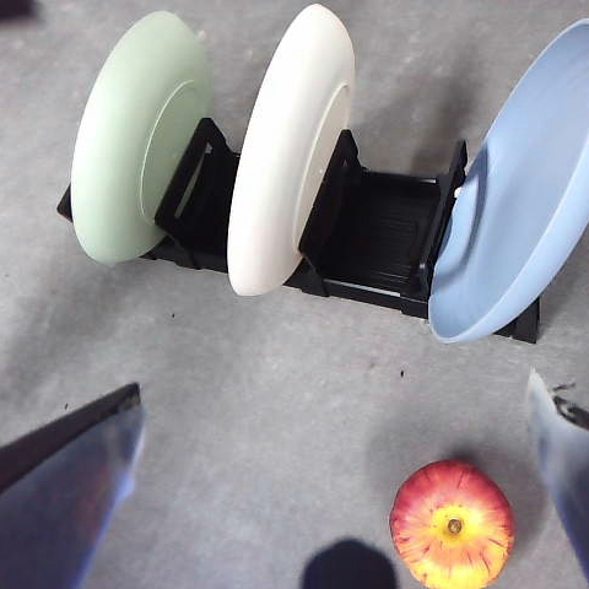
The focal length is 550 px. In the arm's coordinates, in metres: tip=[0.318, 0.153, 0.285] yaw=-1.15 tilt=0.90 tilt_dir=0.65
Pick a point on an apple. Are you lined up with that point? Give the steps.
Apple: at (452, 527)
Spot straight below the gripper: (440, 508)
Gap right in the picture ≈ 0.006 m
Gap up in the picture ≈ -0.009 m
Picture right, in the arm's axes = (cos(yaw), sin(yaw)) = (cos(-1.15), sin(-1.15)) = (0.408, -0.913)
Picture up, in the arm's axes = (-sin(yaw), cos(yaw)) = (0.913, 0.408)
Move = gap right * picture right + gap up * picture up = 0.006 * (0.408, -0.913) + (-0.009) * (0.913, 0.408) = (-0.006, -0.009) m
Target = tip + move = (0.318, 0.153) + (-0.006, -0.009) = (0.312, 0.144) m
Distance to move = sqrt((-0.006)^2 + (-0.009)^2) = 0.011 m
Lined up (within 0.02 m)? 0.011 < 0.02, so yes
